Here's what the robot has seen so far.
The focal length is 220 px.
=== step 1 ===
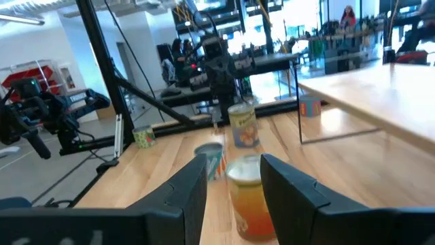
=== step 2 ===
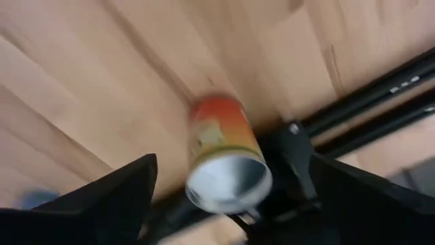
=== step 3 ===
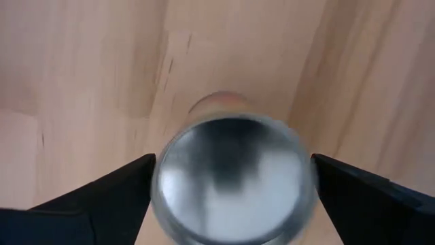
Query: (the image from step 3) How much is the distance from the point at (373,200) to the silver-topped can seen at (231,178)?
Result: Roughly 4.7 cm in a straight line.
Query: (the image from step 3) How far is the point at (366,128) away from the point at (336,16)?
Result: Best guess: 9.1 cm.
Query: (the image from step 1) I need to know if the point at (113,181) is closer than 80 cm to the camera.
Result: Yes.
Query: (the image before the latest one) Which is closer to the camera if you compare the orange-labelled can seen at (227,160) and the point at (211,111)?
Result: It's the orange-labelled can seen at (227,160).
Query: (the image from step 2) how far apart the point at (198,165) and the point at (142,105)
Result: I'd say 10.8 cm.
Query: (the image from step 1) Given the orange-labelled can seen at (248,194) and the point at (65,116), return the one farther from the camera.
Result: The point at (65,116), I'd say.
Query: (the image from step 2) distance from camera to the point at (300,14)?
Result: Depth: 19.3 cm.
